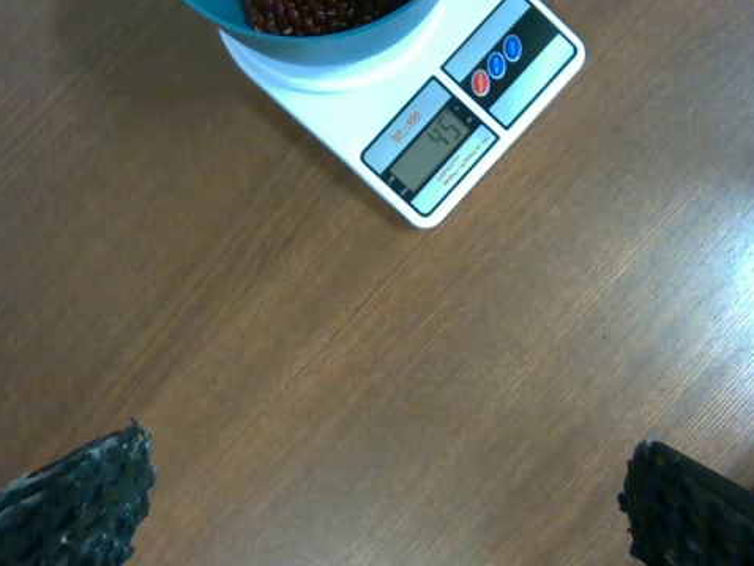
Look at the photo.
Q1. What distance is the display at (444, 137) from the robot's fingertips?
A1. The fingertips are 249 mm from the display at (444, 137).

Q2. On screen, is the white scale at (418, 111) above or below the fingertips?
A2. The white scale at (418, 111) appears above the fingertips in the image.

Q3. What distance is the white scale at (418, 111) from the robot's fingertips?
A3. The fingertips are 255 mm from the white scale at (418, 111).

